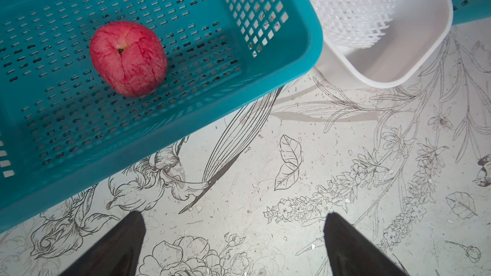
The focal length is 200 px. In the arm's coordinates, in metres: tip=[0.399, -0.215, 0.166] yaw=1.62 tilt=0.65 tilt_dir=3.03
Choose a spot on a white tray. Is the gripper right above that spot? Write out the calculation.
White tray: pixel (391, 80)
Where the gripper would land: (221, 176)
Offset right in the picture ≈ 0.182 m
Offset up in the picture ≈ 0.098 m
Picture right, in the arm's axes = (cos(yaw), sin(yaw)) = (cos(1.62), sin(1.62)) = (-0.049, 0.999)
Picture up, in the arm's axes = (-sin(yaw), cos(yaw)) = (-0.999, -0.049)
Move = offset right × picture right + offset up × picture up = 0.182 × (-0.049, 0.999) + 0.098 × (-0.999, -0.049) = (-0.107, 0.177) m
Goal = tip + move = (0.399, -0.215) + (-0.107, 0.177) = (0.292, -0.038) m
Length of the move = √((-0.107)² + 0.177²) = 0.207 m
Lined up (within 0.02 m)? 0.207 ≥ 0.02, so no
